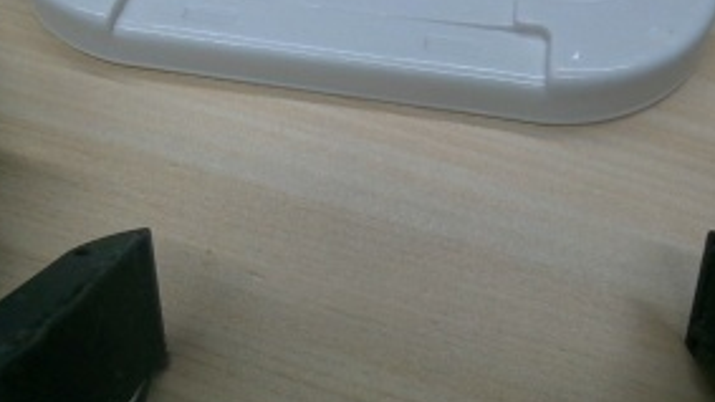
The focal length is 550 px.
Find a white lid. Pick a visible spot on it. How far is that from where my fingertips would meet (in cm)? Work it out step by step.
Where the fingertips would meet: at (418, 244), depth ≈ 11.2 cm
White lid: at (526, 13), depth ≈ 11.6 cm
Forward = object depth - fingertip depth = 11.6 - 11.2 = 0.4 cm
Right of the fingertips ≈ 2.3 cm
Down from the fingertips ≈ -4.8 cm
Straight-line distance = √(forward² + right² + down²) = √(0.4² + 2.3² + (-4.8)²) = 5.3 cm
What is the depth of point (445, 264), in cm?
10.3
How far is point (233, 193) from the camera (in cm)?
11.1
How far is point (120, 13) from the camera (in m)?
0.119
